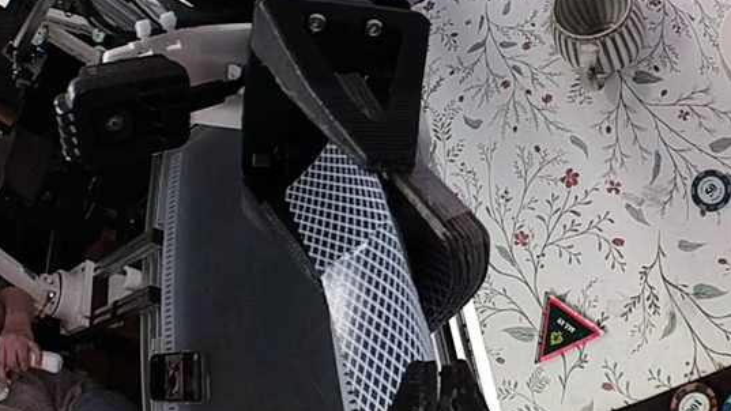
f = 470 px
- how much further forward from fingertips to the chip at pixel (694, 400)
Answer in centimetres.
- 11 centimetres
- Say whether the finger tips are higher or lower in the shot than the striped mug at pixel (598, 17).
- lower
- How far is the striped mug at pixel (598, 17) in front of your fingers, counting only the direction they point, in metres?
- 0.41 metres
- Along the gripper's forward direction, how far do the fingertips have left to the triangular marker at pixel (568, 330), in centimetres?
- 21 centimetres
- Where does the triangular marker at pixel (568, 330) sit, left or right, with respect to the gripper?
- right
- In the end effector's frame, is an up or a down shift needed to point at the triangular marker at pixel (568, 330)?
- down
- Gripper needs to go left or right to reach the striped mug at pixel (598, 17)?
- right
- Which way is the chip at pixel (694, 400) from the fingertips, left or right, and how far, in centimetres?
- right 21 centimetres
